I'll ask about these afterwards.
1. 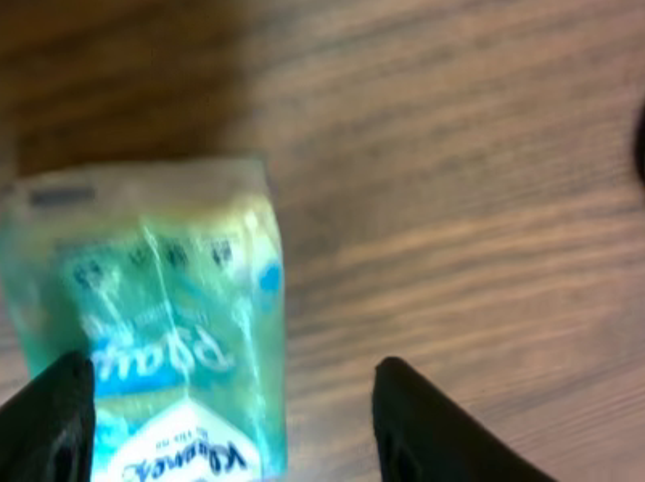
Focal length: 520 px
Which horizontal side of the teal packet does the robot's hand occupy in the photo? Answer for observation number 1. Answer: right
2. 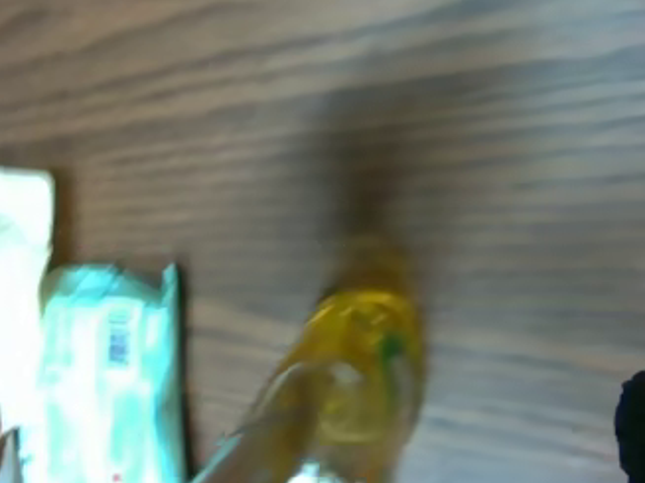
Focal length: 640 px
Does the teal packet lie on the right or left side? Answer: left
